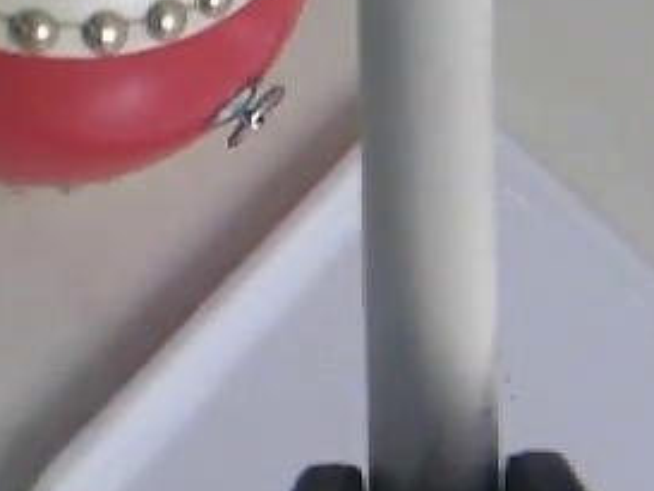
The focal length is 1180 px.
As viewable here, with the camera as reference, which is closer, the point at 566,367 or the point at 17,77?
the point at 17,77

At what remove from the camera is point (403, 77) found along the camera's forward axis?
0.344ft

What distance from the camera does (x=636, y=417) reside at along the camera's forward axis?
36.5 cm

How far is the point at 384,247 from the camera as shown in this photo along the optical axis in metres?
0.11

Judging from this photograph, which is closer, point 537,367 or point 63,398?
point 63,398

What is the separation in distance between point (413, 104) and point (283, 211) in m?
0.25

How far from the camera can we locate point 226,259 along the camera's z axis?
348 millimetres

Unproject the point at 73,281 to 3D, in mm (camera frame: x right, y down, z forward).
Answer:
(-70, 10, 334)

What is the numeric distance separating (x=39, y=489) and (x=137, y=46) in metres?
0.12

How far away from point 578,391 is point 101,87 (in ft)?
0.59

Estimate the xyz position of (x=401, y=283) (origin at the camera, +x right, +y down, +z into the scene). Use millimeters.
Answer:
(7, 3, 106)

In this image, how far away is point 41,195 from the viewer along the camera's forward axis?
0.34m

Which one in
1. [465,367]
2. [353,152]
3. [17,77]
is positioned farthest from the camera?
[353,152]

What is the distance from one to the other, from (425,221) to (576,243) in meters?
0.28

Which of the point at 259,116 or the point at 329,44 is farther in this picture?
the point at 329,44

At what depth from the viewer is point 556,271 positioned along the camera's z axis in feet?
1.22

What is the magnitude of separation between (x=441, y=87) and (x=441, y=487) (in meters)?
0.04

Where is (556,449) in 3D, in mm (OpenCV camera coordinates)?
(70, 62, 355)

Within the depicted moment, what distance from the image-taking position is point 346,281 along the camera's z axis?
1.157ft

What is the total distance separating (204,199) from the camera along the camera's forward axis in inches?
13.86

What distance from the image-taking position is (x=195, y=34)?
264 millimetres

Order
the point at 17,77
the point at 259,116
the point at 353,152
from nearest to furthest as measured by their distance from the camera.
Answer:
the point at 17,77 < the point at 259,116 < the point at 353,152

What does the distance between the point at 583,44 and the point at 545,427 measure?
5.49 inches
